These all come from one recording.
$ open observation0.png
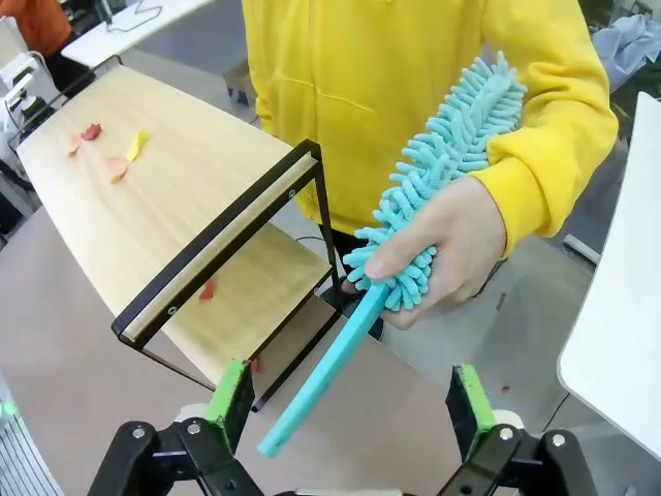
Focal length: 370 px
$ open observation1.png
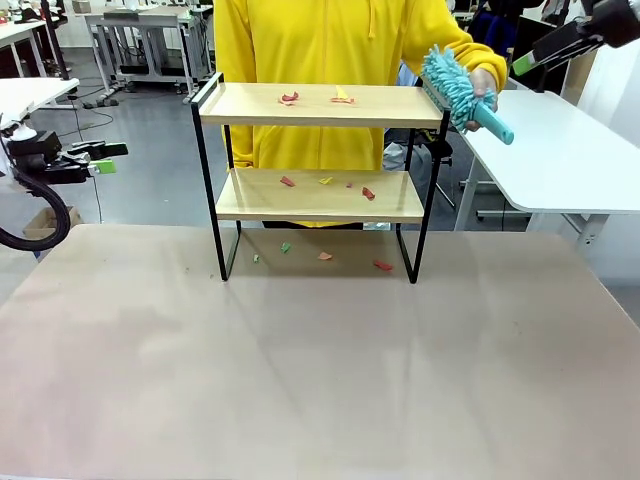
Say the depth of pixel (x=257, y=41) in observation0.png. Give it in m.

~0.499 metres.

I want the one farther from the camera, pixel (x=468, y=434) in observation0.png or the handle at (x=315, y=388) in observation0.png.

The handle at (x=315, y=388) in observation0.png.

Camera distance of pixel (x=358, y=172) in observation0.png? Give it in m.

~0.623 metres.

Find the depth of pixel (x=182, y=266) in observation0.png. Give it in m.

~0.234 metres.

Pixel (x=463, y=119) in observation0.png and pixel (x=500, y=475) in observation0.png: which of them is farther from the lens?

Pixel (x=463, y=119) in observation0.png.

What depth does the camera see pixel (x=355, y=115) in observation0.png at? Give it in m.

~0.522 metres.

